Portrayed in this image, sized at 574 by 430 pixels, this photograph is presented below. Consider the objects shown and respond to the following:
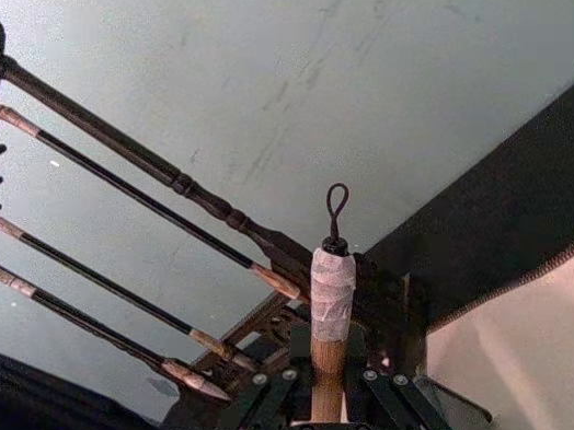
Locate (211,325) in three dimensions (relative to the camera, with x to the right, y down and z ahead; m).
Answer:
(-0.119, 0.177, 0.704)

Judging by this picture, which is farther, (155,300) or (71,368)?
(71,368)

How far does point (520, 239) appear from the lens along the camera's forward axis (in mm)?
282

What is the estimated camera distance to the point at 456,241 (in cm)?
34.7

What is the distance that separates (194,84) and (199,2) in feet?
0.258

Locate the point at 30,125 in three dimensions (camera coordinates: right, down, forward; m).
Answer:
(-0.154, -0.054, 0.263)

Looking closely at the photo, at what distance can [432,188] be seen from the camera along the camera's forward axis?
423 mm

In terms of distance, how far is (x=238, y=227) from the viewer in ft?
0.921

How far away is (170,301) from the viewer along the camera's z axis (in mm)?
688

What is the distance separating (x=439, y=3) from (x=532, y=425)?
0.281 metres

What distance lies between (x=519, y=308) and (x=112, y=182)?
10.17 inches

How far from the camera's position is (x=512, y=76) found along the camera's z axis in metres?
0.331

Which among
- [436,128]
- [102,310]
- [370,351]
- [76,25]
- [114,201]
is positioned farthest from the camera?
[102,310]

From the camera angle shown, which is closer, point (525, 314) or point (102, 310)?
point (525, 314)

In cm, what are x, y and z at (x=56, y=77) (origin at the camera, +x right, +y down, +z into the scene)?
(-23.8, -14.3, 44.9)

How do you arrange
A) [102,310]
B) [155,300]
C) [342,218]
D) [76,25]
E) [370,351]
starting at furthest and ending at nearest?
[102,310] → [155,300] → [342,218] → [76,25] → [370,351]

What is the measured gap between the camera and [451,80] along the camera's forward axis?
34.7cm

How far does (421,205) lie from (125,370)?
2.431ft

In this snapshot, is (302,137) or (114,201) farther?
(114,201)

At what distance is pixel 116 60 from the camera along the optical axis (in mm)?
417

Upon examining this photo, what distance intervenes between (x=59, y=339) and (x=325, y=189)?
2.325ft

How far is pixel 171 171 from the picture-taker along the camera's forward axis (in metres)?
0.270
